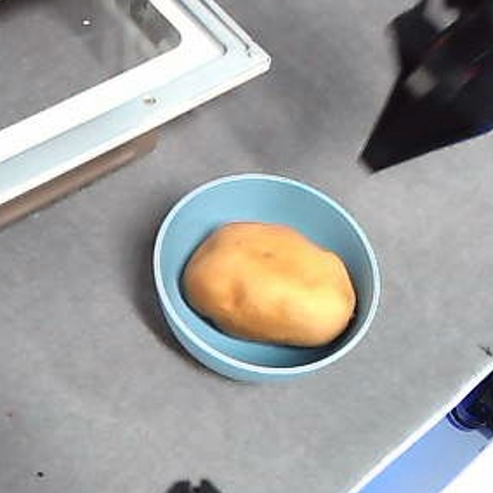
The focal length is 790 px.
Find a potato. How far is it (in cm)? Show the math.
Position in the image: (257, 278)
Endpoints: (185, 271), (355, 295)
Size in the image = √((355 - 185)² + (295 - 271)²) = 172 px
Physical size ≈ 9.2 cm
Distance = focal length · physical size / size in the image = 790 · 9.2 / 172 = 42.3 cm
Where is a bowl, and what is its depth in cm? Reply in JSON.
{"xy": [250, 198], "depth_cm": 44.6}
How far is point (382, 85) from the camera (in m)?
0.551
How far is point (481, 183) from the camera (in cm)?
52.7
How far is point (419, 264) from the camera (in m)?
0.494
